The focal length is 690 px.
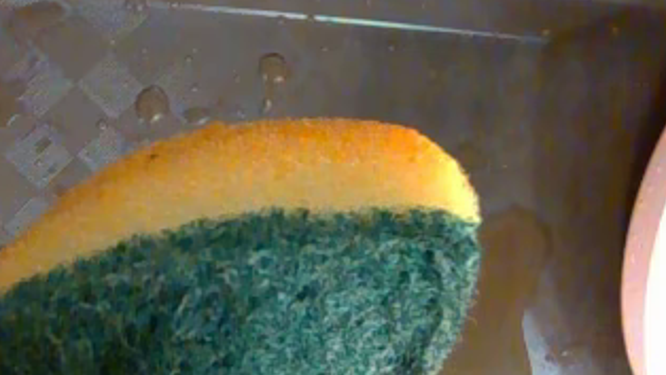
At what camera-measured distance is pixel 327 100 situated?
18.9 cm

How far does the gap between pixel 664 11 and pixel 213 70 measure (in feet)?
0.47

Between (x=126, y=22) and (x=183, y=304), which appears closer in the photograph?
(x=183, y=304)

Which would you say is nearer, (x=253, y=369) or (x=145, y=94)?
(x=253, y=369)

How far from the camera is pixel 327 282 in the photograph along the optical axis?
7.2 centimetres

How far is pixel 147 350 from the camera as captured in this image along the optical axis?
6.8 cm

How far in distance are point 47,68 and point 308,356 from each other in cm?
12.2

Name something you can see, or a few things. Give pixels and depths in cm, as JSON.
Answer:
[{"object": "orange-green sponge", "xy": [232, 325], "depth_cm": 6.8}]

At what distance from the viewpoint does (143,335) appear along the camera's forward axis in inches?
2.68

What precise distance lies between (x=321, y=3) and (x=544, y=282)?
0.11m

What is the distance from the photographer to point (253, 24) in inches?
7.07

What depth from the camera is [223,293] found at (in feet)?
0.22

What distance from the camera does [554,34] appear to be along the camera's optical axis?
213mm

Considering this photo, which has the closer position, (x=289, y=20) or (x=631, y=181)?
(x=289, y=20)

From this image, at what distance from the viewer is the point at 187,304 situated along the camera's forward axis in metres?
0.07

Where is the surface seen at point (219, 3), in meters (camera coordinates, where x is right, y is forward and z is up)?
(-0.029, 0.176, 0.046)

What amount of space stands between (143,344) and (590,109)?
184mm

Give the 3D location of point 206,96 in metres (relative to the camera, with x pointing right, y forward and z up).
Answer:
(-0.033, 0.177, 0.023)
